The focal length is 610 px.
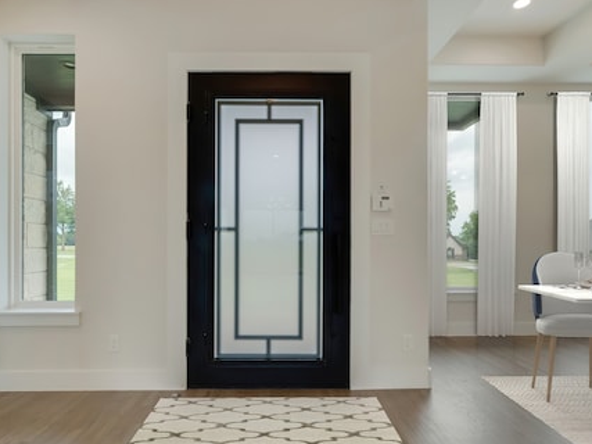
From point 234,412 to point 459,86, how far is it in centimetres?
471

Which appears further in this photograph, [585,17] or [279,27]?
[585,17]

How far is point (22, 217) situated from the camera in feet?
14.2

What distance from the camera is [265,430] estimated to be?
325cm

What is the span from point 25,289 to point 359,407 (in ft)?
8.20

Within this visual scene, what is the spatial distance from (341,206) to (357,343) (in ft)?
3.13

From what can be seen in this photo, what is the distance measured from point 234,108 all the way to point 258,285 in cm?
123

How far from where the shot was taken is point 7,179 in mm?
4241

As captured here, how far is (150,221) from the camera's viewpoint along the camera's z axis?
4.19 meters

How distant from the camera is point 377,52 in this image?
4.31m

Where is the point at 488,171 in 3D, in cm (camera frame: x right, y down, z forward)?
(209, -55, 674)

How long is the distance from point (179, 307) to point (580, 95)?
509cm

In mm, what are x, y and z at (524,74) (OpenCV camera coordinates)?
(2388, -1540, 6540)

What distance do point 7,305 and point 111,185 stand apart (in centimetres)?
113

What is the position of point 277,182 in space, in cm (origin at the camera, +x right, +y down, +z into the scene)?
(-13, -27, 426)

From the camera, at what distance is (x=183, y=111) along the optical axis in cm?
420

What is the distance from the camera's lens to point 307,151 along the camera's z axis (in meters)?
4.27

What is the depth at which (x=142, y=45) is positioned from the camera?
4.23 metres

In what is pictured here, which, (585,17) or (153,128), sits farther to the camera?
(585,17)

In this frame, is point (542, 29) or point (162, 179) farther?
point (542, 29)

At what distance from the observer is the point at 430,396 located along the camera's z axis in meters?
4.05
